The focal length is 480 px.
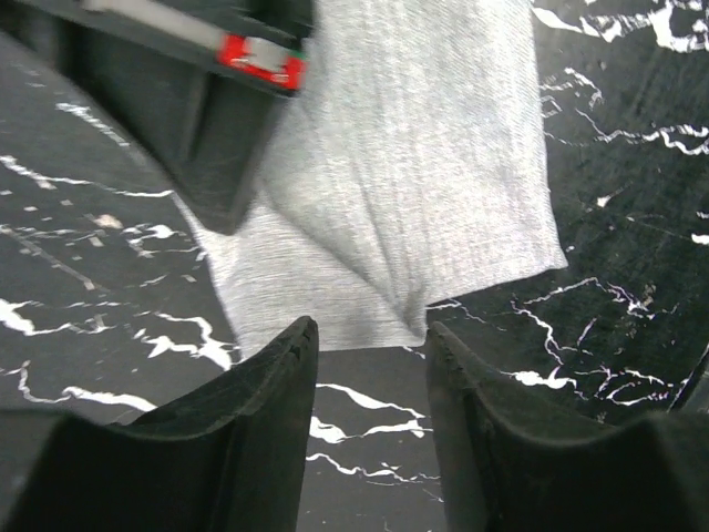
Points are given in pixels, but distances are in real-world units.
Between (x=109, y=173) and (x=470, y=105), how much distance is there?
14.9cm

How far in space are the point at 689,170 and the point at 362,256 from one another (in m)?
0.15

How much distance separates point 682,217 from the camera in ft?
0.72

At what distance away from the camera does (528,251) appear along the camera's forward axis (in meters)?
0.20

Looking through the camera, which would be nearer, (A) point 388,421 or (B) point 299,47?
(B) point 299,47

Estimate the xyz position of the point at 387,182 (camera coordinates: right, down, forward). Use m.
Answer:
(0.014, -0.035, 0.200)

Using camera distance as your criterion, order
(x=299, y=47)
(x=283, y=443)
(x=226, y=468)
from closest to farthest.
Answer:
(x=226, y=468), (x=283, y=443), (x=299, y=47)

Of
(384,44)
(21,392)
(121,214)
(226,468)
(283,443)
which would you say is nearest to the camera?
(226,468)

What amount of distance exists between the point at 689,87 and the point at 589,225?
0.07m

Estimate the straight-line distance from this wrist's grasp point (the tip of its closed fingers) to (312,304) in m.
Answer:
0.08

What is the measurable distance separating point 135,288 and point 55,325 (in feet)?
0.14

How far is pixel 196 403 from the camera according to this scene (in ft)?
0.27

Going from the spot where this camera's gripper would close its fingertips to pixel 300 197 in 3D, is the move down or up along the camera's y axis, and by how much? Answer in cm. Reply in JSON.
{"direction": "up", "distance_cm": 4.7}

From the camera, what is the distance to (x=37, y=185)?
201mm

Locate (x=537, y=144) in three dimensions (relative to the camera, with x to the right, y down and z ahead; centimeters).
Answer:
(7.4, -4.9, 19.0)

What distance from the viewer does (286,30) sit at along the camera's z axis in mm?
116

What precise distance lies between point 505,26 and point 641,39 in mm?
61

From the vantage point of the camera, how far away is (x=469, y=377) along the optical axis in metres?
0.10

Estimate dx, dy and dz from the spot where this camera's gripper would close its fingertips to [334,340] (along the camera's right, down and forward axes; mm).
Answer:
(-14, 17, 84)

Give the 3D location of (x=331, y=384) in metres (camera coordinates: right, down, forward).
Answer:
(-0.011, 0.060, 0.244)

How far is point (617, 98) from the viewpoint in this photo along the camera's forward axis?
7.79 inches

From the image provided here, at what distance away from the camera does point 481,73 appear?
181 mm

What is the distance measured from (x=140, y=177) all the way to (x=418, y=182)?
0.379ft

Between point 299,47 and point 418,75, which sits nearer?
point 299,47

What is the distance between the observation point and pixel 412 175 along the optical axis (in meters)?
0.20

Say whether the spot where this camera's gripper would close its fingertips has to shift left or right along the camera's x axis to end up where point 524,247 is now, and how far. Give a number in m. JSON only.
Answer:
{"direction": "right", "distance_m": 0.069}
